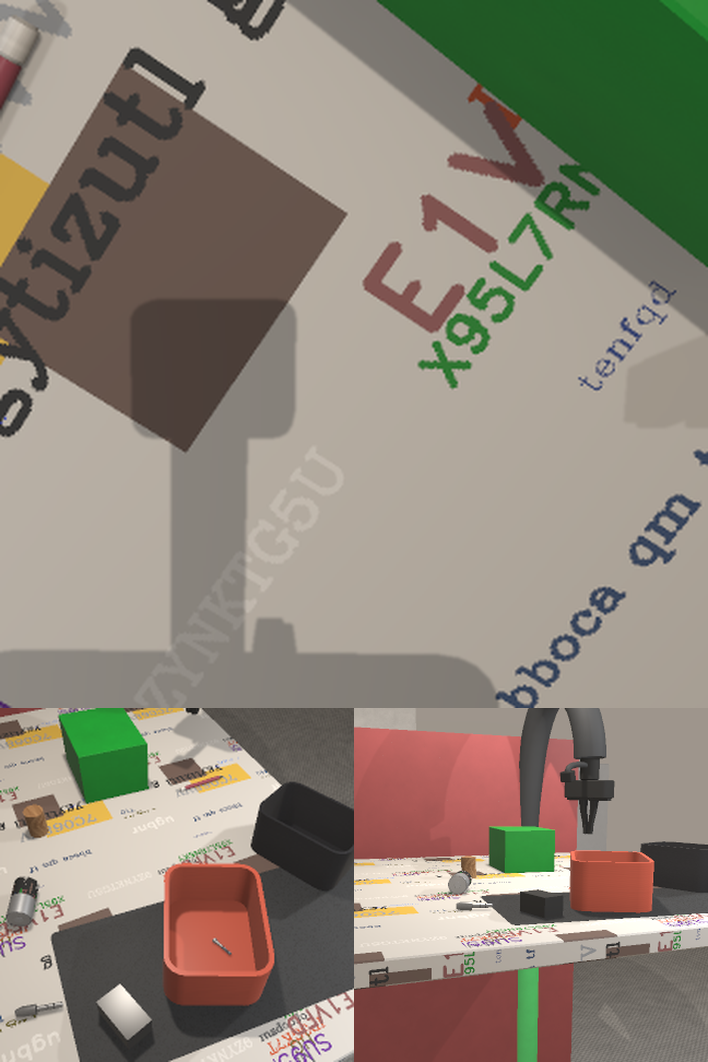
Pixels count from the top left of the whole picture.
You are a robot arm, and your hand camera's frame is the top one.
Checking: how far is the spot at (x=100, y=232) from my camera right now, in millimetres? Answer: 191 mm
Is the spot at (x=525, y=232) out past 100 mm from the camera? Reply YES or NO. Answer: YES
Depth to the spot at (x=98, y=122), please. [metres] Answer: 0.185 m
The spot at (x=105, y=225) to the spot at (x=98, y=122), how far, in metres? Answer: 0.025 m
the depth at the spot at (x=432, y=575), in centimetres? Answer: 22.3 cm
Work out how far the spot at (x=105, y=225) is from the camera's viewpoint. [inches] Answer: 7.5 in
